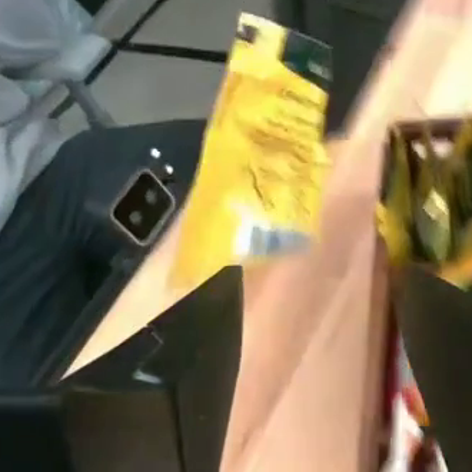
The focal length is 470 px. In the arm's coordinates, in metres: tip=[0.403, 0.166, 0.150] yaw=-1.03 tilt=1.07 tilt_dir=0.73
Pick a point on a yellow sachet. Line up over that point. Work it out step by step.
Yellow sachet: pixel (251, 216)
Where the gripper would land: (407, 441)
Offset right in the picture ≈ -0.017 m
Offset up in the picture ≈ 0.020 m
Picture right, in the arm's axes = (cos(yaw), sin(yaw)) = (cos(-1.03), sin(-1.03)) = (0.515, -0.857)
Picture up, in the arm's axes = (-sin(yaw), cos(yaw)) = (0.857, 0.515)
Move = offset right × picture right + offset up × picture up = -0.017 × (0.515, -0.857) + 0.020 × (0.857, 0.515) = (0.008, 0.025) m
Target = tip + move = (0.403, 0.166) + (0.008, 0.025) = (0.411, 0.191) m
Distance to move = √(0.008² + 0.025²) = 0.026 m
Lined up to begin with (within 0.02 m)? 0.026 ≥ 0.02, so no
